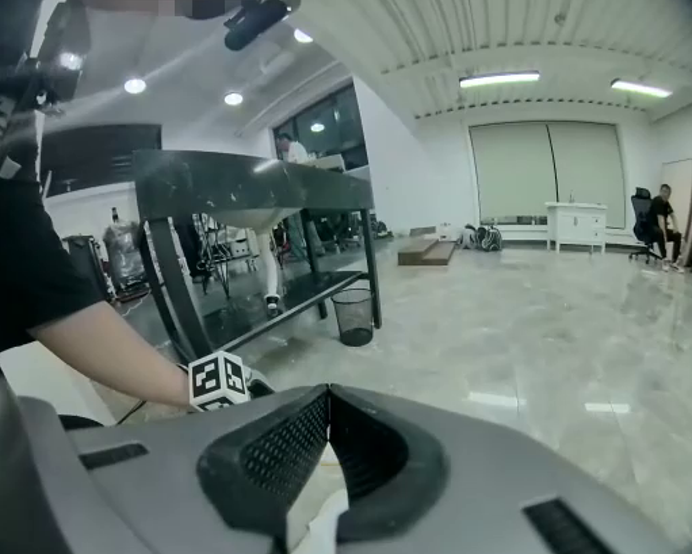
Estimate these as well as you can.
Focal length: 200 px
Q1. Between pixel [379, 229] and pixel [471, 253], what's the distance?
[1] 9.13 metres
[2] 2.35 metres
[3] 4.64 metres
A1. 2

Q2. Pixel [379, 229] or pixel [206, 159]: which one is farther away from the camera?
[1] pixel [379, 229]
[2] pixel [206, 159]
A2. 1

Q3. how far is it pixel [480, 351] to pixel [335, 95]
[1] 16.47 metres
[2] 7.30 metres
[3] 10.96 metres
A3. 2

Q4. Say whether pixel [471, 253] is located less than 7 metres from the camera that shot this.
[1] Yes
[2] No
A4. 1

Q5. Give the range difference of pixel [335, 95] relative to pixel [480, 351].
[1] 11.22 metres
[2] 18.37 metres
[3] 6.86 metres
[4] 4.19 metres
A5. 4

